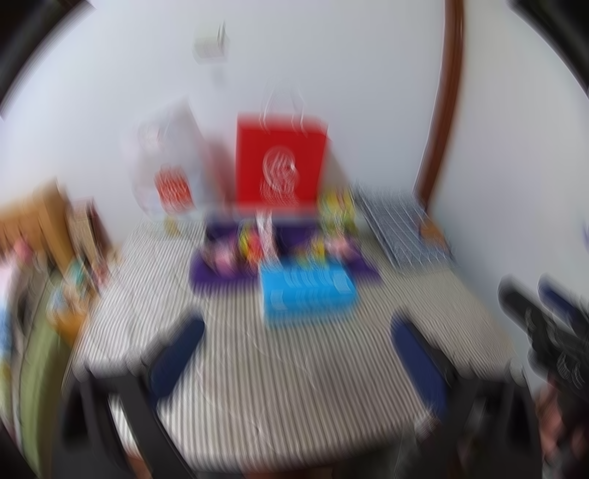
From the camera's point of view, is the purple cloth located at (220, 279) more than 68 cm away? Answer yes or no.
no
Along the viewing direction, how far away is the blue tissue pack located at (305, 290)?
approximately 34.9 cm
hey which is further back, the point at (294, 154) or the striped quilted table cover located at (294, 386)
the point at (294, 154)
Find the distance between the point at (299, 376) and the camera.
approximately 28.4 cm
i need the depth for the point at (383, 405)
approximately 24.9 cm
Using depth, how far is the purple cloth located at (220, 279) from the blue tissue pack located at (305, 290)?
approximately 15.6 cm
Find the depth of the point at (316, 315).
approximately 37.6 cm
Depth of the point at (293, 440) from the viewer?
approximately 20.3 cm
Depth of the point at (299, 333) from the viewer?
approximately 34.6 cm
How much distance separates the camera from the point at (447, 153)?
approximately 65.1 cm
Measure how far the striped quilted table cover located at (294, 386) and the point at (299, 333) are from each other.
approximately 9.3 cm
